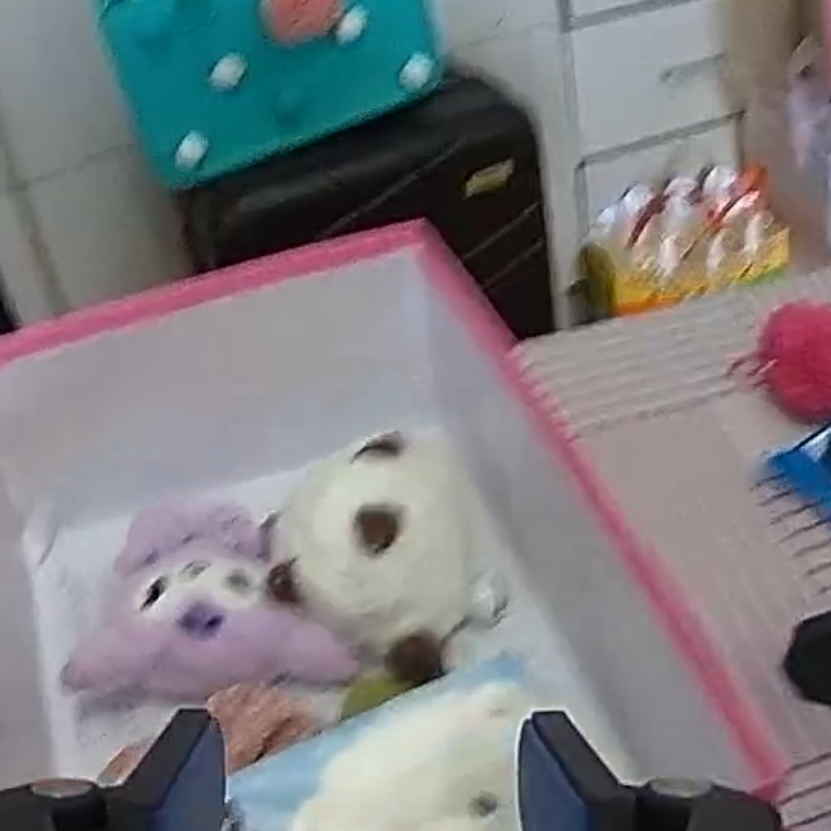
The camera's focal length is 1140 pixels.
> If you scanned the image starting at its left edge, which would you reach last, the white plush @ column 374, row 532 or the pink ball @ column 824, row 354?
the pink ball
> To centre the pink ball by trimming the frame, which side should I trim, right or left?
left
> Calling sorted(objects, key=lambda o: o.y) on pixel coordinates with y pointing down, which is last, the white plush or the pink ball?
the white plush
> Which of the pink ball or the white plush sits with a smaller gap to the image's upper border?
the pink ball
